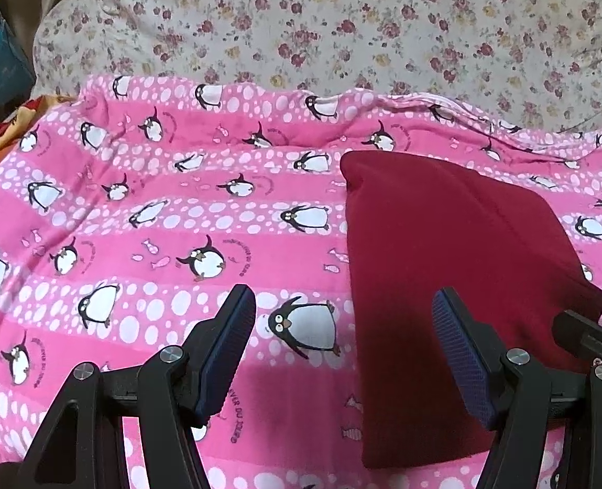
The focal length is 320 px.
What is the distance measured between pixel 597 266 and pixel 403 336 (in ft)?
0.929

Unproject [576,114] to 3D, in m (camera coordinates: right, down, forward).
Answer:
(0.546, -0.252, 0.429)

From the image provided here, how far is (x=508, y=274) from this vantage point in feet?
0.611

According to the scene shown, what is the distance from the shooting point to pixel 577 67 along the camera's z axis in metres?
0.422

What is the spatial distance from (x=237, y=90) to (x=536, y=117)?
0.537 m

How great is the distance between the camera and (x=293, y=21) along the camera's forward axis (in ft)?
1.450

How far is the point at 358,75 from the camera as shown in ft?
1.518

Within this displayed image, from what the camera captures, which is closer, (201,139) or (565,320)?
(565,320)

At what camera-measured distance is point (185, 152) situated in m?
0.483

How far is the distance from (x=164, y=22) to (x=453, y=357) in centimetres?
66.4

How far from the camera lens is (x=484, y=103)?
452 millimetres

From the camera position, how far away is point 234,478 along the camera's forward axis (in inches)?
6.55

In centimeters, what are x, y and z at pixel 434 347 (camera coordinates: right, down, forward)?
(7.4, 6.1, 16.7)

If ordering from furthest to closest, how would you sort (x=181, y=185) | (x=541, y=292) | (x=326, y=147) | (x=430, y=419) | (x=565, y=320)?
(x=326, y=147), (x=181, y=185), (x=541, y=292), (x=430, y=419), (x=565, y=320)

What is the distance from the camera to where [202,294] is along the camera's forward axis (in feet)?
0.867

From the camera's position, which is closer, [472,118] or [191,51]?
[472,118]

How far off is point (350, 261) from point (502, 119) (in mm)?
446

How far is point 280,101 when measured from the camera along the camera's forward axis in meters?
0.449

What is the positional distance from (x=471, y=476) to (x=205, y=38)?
2.230ft

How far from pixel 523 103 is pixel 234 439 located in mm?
646

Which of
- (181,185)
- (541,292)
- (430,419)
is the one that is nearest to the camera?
(430,419)

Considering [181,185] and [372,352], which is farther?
[181,185]

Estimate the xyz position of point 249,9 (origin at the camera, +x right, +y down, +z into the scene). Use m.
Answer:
(-0.105, -0.403, 0.449)
